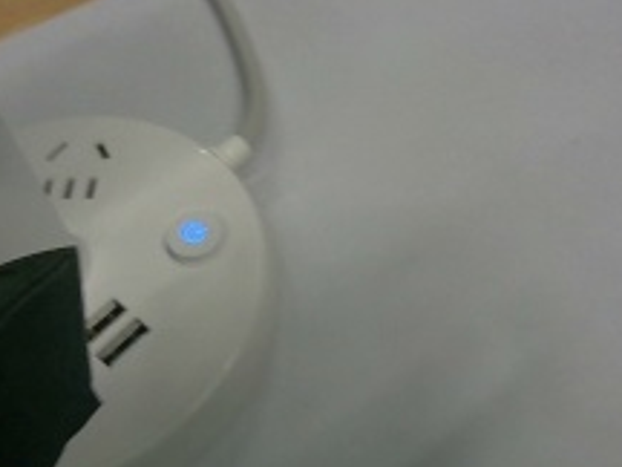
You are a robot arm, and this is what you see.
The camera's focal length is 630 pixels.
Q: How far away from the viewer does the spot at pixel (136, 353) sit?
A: 15.1cm.
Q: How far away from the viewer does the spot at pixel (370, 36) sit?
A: 26.0cm.
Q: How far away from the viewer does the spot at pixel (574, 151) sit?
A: 22.1cm.
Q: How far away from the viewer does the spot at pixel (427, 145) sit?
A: 22.5cm.
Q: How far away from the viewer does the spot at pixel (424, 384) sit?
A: 17.4cm.
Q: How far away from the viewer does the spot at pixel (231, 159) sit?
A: 19.5cm.
